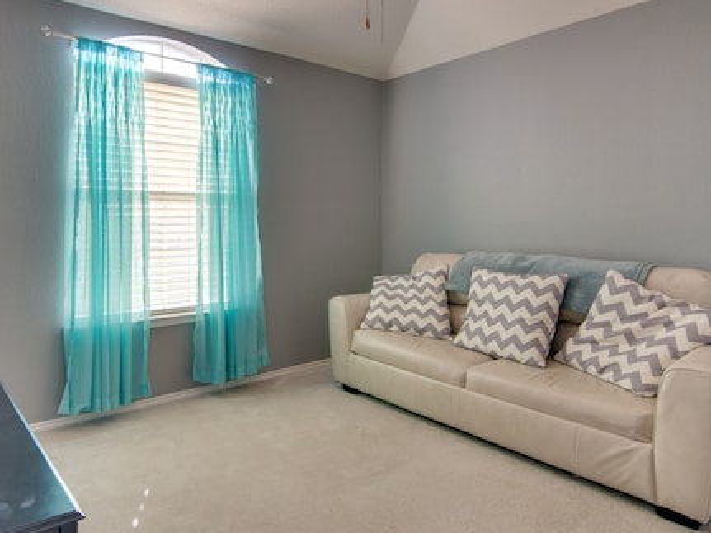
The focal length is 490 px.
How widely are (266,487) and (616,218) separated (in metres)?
2.62

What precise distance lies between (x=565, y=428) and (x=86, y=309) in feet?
8.61

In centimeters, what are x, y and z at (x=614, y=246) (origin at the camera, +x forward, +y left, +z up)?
(331, -159, 13)

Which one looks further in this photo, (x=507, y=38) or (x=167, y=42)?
(x=507, y=38)

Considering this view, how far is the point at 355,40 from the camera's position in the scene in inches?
148

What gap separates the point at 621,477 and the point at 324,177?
2.77 m

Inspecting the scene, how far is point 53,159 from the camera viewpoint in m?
2.61

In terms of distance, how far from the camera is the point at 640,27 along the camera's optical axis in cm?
312

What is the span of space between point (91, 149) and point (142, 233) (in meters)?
0.59

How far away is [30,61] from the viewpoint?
8.16ft

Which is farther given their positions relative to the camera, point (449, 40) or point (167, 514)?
point (449, 40)

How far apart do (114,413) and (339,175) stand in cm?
251

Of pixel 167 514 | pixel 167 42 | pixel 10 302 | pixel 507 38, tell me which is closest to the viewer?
pixel 167 514

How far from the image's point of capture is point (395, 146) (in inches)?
174

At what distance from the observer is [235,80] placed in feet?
11.0

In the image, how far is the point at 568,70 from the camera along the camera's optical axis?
3.43 meters

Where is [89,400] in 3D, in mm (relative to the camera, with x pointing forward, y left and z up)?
(2750, 1575, -793)

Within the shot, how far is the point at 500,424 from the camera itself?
271 cm

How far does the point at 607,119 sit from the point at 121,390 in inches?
137

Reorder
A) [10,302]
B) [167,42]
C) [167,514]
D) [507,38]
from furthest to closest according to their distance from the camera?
1. [507,38]
2. [167,42]
3. [10,302]
4. [167,514]

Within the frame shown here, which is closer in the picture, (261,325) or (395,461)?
(395,461)

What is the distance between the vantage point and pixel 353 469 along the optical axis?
2463 mm

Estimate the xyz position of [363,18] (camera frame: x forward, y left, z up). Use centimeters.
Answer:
(359, -5, 184)
